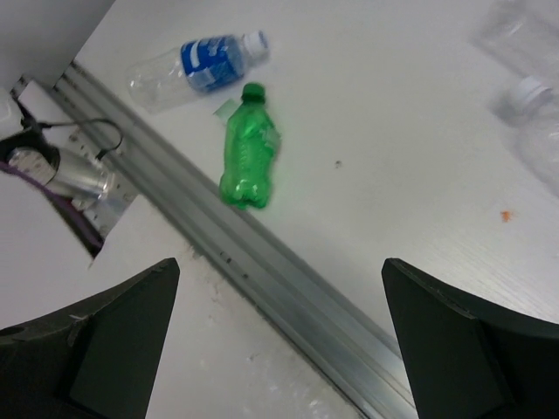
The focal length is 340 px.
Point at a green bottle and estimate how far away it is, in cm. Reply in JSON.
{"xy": [247, 148], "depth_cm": 40.2}
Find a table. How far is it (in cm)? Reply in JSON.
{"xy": [392, 175], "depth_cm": 38.1}
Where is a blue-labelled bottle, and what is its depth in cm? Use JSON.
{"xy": [196, 63], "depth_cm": 44.5}
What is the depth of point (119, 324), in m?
0.097
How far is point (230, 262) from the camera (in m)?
0.432
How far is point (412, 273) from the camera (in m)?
0.119
